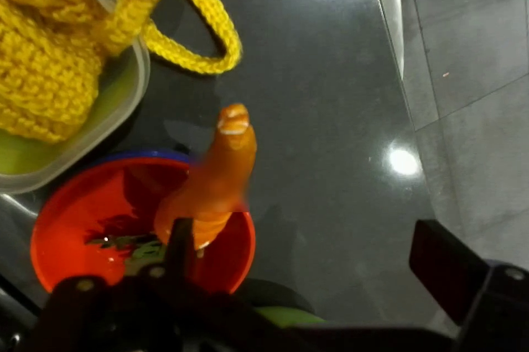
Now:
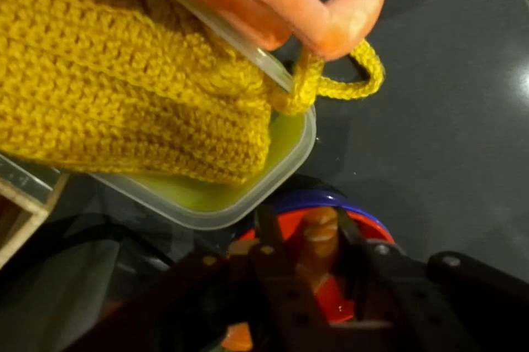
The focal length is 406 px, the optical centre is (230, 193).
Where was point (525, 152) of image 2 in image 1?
[372, 171]
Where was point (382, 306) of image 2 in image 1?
on the gripper
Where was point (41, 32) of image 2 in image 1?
out of view
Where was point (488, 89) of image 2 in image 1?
[342, 97]
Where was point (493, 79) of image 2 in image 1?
[347, 86]
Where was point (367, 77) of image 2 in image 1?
[223, 52]
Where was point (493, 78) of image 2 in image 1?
[348, 85]
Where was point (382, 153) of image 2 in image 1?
hidden
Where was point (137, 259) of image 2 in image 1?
out of view
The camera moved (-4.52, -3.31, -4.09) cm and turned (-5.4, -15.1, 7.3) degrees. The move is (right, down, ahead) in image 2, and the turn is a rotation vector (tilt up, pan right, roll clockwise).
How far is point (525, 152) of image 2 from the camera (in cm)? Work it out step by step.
In image 1: (372, 171)
Lens distortion: small
Without the rotation = (372, 171) rotated by (5.4, 15.1, -7.3) degrees = (503, 98)
Shift in y = 98 - 152 = -54 px
Pixels from centre = 98 - 193 = -95 px
Depth = (focal length * move down - pixels from centre * move ahead) / shift = (406 * (-3.31) - (-95) * (-4.09)) / (-54) = (-1343.86 - 388.55) / (-54) = -1732.41 / (-54) = 32.1 cm
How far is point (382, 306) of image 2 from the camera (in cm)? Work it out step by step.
In image 1: it moves with the camera, so can't triangulate
Estimated depth: about 11.2 cm
